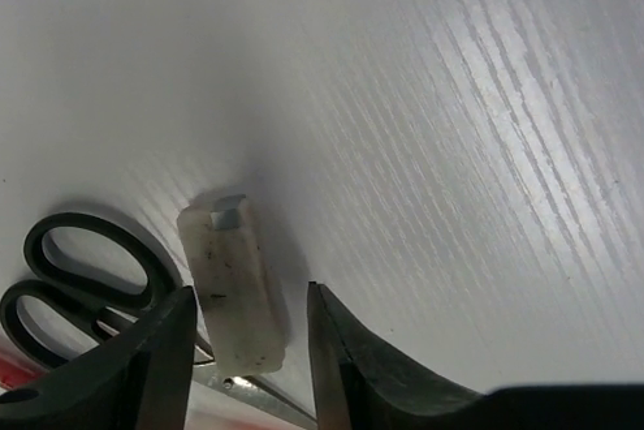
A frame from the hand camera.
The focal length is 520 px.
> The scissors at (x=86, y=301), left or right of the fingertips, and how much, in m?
0.053 metres to the left
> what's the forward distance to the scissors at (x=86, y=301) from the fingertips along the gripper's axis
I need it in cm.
0.6 centimetres
